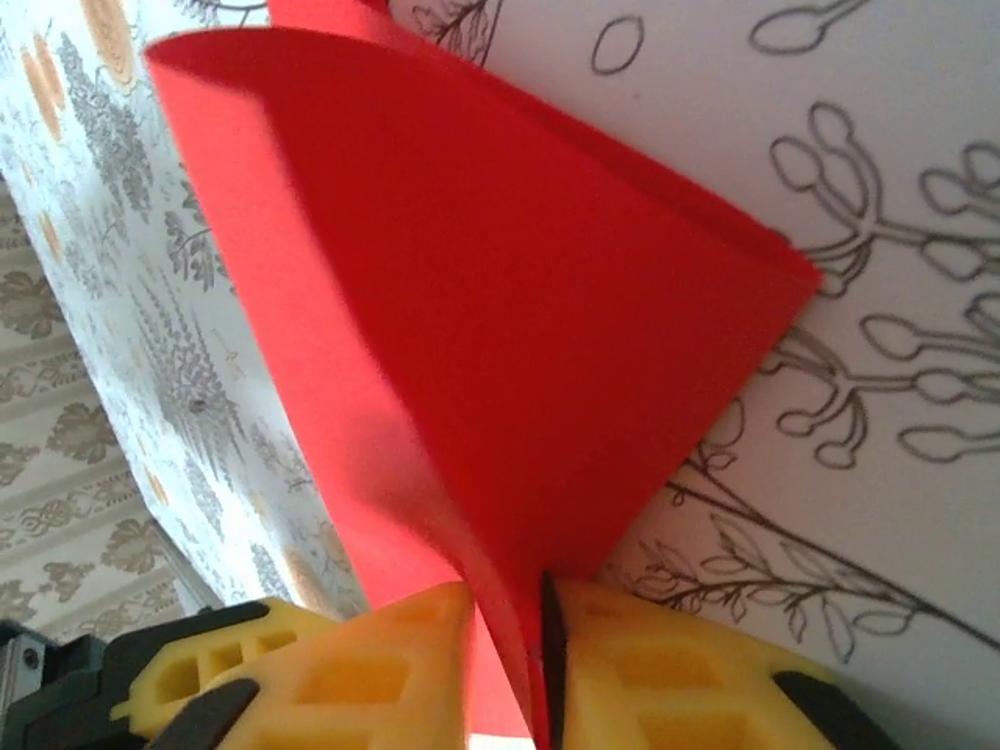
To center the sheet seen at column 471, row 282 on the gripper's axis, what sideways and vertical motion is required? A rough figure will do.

left by 0.00 meters; up by 0.05 meters

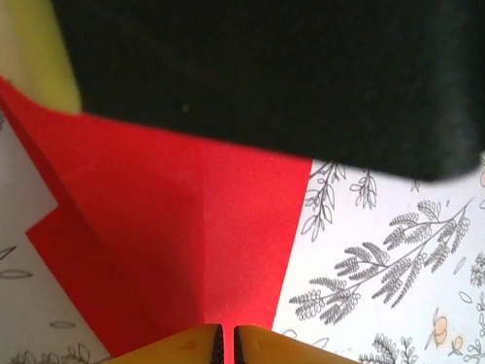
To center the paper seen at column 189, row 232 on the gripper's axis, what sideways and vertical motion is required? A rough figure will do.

left by 0.01 meters; up by 0.02 meters

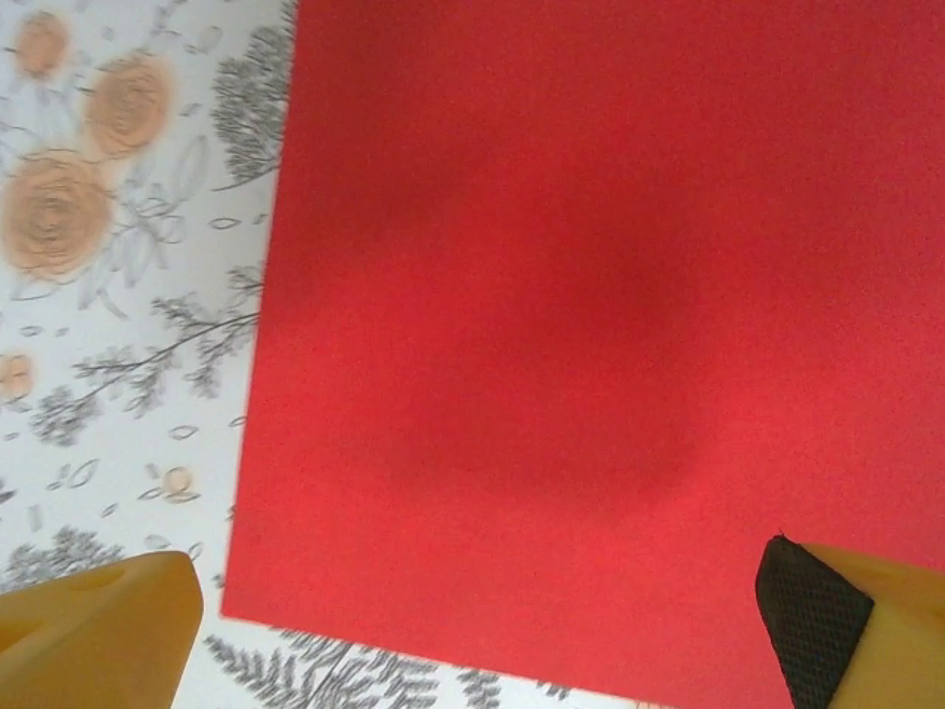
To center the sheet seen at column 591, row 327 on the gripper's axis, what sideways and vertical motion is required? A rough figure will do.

right by 0.03 meters; up by 0.01 meters

